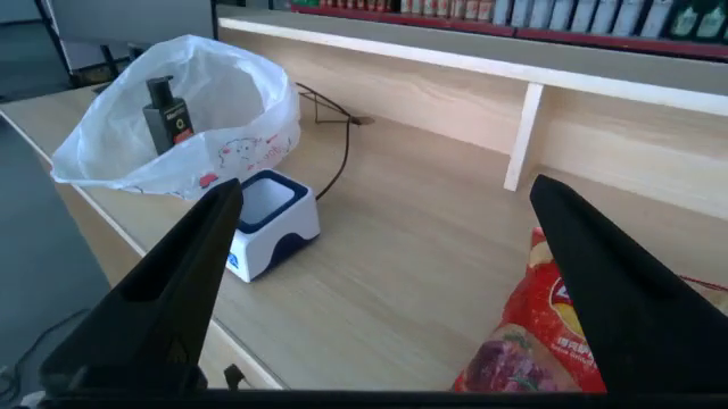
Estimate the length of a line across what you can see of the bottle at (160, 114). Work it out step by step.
True size: about 6.2 cm
Opposite edges: (145, 120), (185, 106)
Apparent size = sqrt((185 - 145)^2 + (120 - 106)^2) = 42 px
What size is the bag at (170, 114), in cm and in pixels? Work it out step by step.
True size: about 30.9 cm
Opposite edges: (91, 105), (299, 130)
Apparent size = sqrt((299 - 91)^2 + (130 - 105)^2) = 209 px
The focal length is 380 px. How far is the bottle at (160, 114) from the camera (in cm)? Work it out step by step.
Depth = focal length * true size / apparent size = 380 * 6.2 / 42 = 56.1 cm
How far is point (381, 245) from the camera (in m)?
0.431
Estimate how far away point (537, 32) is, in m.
1.517
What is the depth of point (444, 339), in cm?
32.4
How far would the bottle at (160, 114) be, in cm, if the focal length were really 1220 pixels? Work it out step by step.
Depth = focal length * true size / apparent size = 1220 * 6.2 / 42 = 180.1 cm
